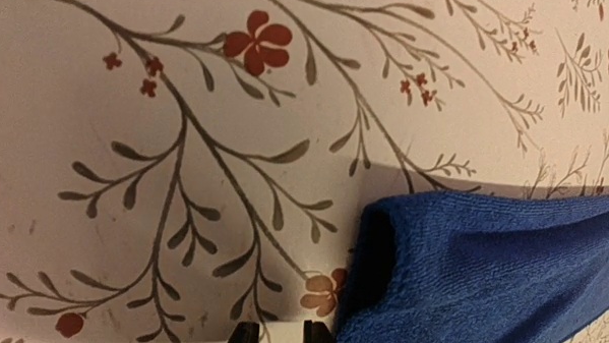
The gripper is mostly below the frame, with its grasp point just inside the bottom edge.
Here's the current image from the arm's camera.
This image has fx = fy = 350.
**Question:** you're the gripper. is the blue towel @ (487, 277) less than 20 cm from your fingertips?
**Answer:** yes

